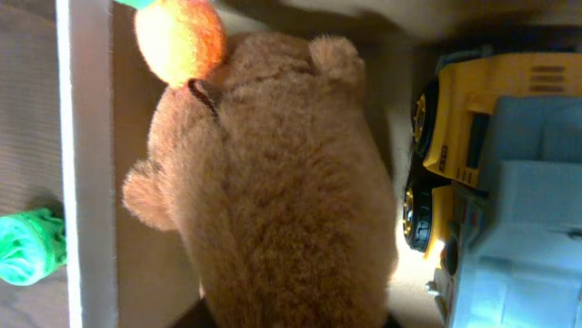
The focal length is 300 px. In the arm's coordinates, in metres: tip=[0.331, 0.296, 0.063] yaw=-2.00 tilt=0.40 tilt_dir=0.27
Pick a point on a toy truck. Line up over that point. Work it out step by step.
Toy truck: pixel (494, 197)
Where the gripper would land: (323, 210)
Offset right in the picture ≈ 0.055 m
Offset up in the picture ≈ 0.029 m
Picture right, in the arm's axes = (cos(yaw), sin(yaw)) = (cos(-2.00), sin(-2.00)) = (-0.416, -0.909)
Picture up, in the arm's axes = (-sin(yaw), cos(yaw)) = (0.909, -0.416)
Move = offset right × picture right + offset up × picture up = 0.055 × (-0.416, -0.909) + 0.029 × (0.909, -0.416) = (0.003, -0.062) m
Goal = tip + move = (0.331, 0.296) + (0.003, -0.062) = (0.334, 0.234) m
Distance to move = √(0.003² + (-0.062)²) = 0.062 m
Lined up before moving (within 0.02 m)? 0.062 ≥ 0.02, so no
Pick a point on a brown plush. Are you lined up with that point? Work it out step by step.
Brown plush: pixel (259, 178)
Where the gripper would land: (323, 210)
Offset right in the picture ≈ -0.001 m
Offset up in the picture ≈ 0.034 m
Picture right, in the arm's axes = (cos(yaw), sin(yaw)) = (cos(-2.00), sin(-2.00)) = (-0.416, -0.909)
Picture up, in the arm's axes = (-sin(yaw), cos(yaw)) = (0.909, -0.416)
Move = offset right × picture right + offset up × picture up = -0.001 × (-0.416, -0.909) + 0.034 × (0.909, -0.416) = (0.031, -0.013) m
Goal = tip + move = (0.331, 0.296) + (0.031, -0.013) = (0.362, 0.283) m
Distance to move = √(0.031² + (-0.013)²) = 0.034 m
Lined up (within 0.02 m)? 0.034 ≥ 0.02, so no
